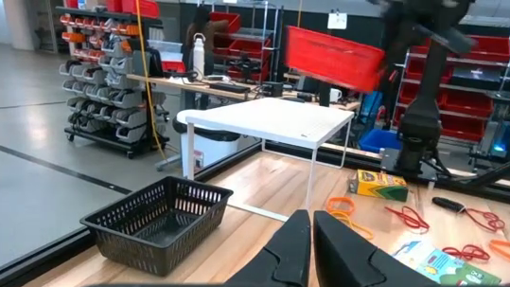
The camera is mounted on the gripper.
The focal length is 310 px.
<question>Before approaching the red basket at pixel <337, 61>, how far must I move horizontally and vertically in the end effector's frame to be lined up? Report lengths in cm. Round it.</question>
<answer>7 centimeters to the right; 6 centimeters up</answer>
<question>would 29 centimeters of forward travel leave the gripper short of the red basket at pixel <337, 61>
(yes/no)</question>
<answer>yes</answer>
